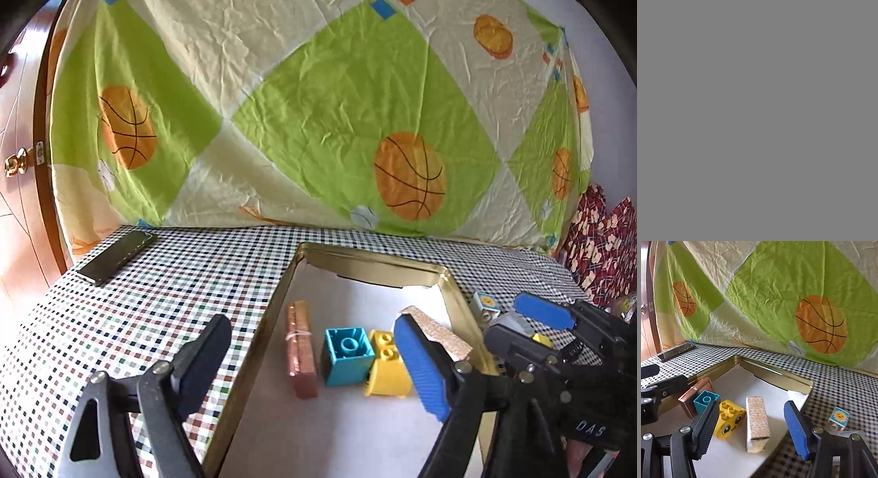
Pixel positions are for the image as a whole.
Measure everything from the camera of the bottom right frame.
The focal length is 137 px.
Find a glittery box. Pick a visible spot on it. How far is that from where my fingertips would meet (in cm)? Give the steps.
Where the fingertips would meet: pixel (752, 405), depth: about 12.9 cm
Glittery box: pixel (757, 420), depth: about 16.8 cm
Ahead = object depth - fingertip depth = 16.8 - 12.9 = 3.9 cm
Right of the fingertips: about 0.7 cm
Down from the fingertips: about 3.2 cm
Total distance = sqrt(ahead^2 + right^2 + down^2) = sqrt(3.9^2 + 0.7^2 + 3.2^2) = 5.1 cm
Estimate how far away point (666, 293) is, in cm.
48.8
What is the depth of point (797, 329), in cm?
35.5
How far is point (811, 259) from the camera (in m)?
0.242
